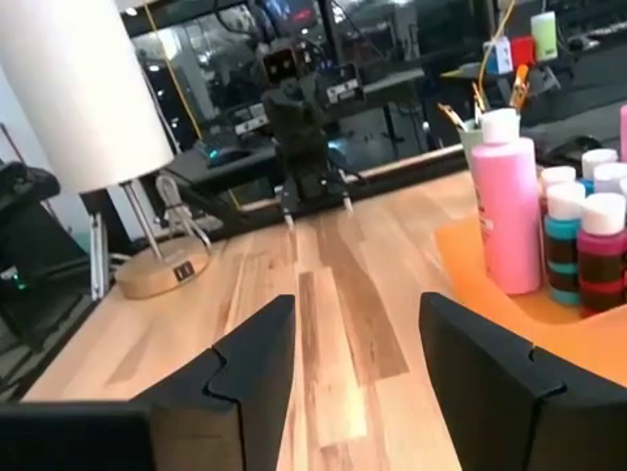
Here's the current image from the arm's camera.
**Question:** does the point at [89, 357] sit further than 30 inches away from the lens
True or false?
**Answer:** false

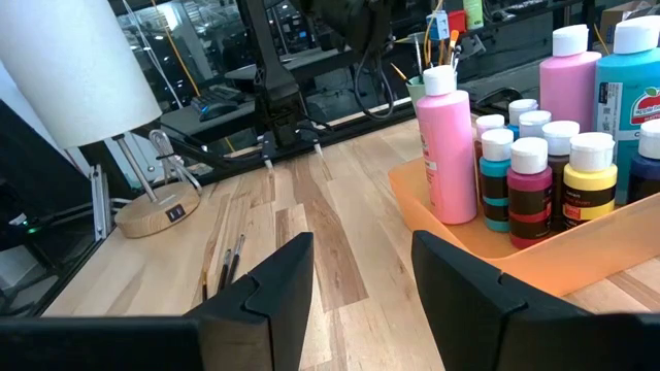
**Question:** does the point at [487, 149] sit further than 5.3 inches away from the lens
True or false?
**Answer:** true

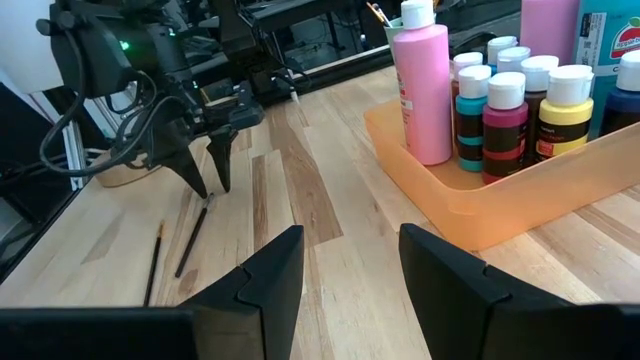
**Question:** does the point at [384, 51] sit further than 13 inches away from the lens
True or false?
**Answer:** true

